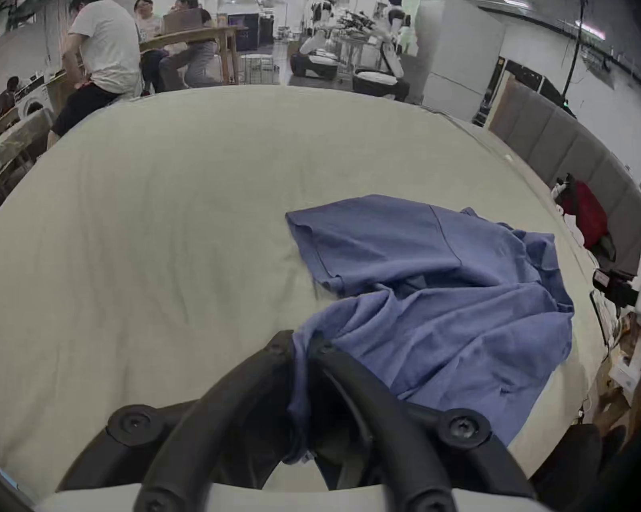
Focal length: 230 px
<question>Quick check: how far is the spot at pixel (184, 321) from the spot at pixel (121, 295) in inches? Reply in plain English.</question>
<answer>My estimate is 3.4 inches.</answer>
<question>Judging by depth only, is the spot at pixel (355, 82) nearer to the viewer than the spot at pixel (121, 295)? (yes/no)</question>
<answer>no</answer>
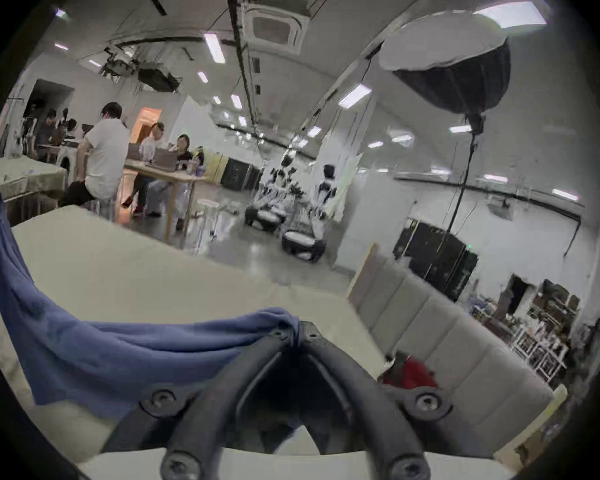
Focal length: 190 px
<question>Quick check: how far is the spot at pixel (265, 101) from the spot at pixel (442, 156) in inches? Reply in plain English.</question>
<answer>My estimate is 306.4 inches.</answer>
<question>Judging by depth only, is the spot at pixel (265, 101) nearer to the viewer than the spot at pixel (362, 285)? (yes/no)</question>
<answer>no</answer>
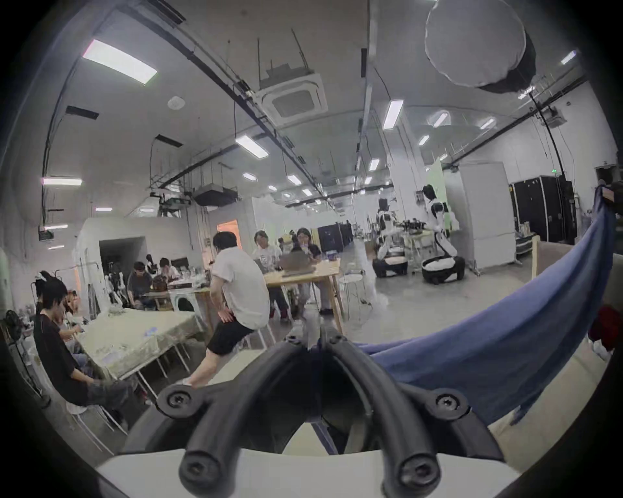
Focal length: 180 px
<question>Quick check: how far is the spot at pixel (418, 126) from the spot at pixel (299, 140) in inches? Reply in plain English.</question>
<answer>My estimate is 179.6 inches.</answer>
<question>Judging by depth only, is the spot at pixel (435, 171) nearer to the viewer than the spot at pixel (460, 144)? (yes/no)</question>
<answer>yes</answer>
